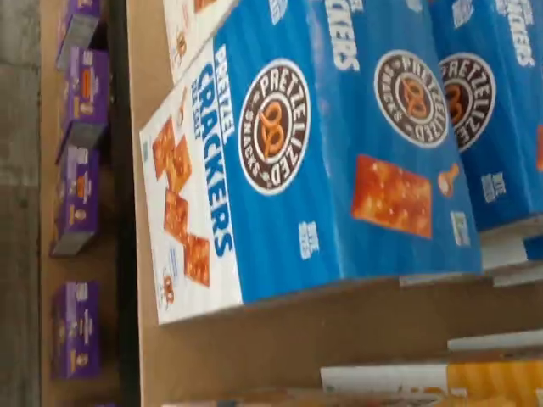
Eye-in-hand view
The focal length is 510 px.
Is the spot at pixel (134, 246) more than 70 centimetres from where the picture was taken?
no
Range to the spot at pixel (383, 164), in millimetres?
around 188 millimetres
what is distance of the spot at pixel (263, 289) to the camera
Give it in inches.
around 8.7 inches
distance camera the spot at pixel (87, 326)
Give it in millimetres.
around 748 millimetres
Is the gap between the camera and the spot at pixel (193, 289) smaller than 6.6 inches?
no
